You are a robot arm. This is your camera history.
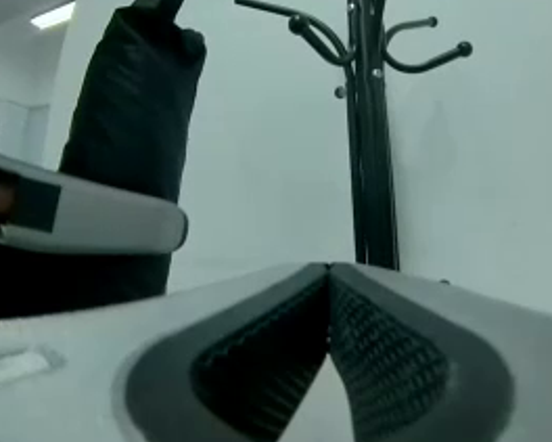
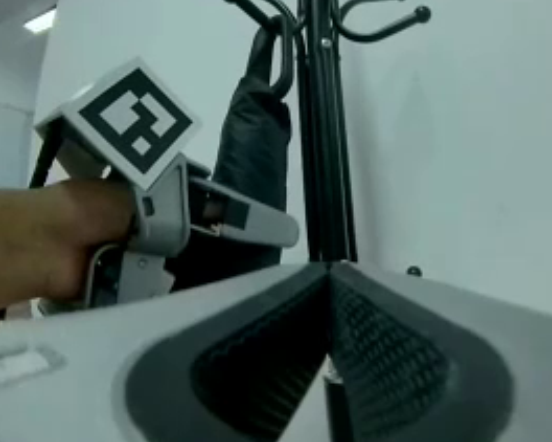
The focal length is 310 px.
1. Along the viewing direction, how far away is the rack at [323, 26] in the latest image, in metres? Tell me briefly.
Depth: 0.324m.
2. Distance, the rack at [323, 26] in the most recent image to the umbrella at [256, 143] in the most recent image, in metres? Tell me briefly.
Best guess: 0.180m.
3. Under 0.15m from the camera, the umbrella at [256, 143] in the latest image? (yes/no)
no
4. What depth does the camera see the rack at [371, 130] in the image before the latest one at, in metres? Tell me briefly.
Approximately 0.378m.
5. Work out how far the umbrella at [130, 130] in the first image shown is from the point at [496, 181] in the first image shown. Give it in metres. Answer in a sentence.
They're about 0.695m apart.
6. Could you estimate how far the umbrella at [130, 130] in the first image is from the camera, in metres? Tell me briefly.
Somewhere near 0.162m.
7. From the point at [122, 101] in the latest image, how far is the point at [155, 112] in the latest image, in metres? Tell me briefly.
Looks like 0.021m.
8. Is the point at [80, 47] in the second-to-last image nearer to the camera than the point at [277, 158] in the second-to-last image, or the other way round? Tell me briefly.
Closer: the point at [277, 158] in the second-to-last image
